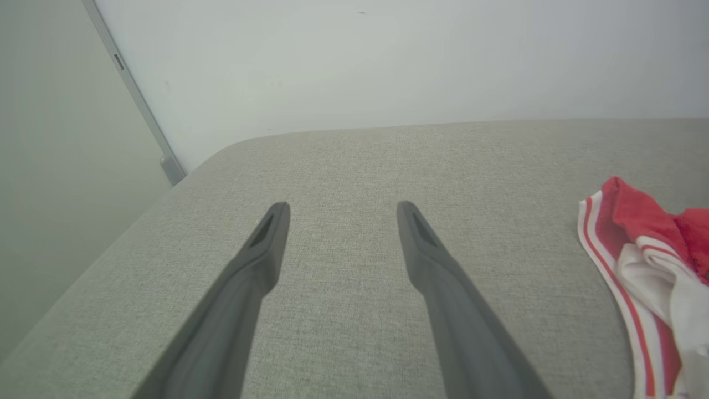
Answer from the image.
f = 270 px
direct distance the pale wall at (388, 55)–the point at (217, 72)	41.3 cm
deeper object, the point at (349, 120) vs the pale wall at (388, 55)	The point at (349, 120)
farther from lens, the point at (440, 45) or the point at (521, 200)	The point at (440, 45)
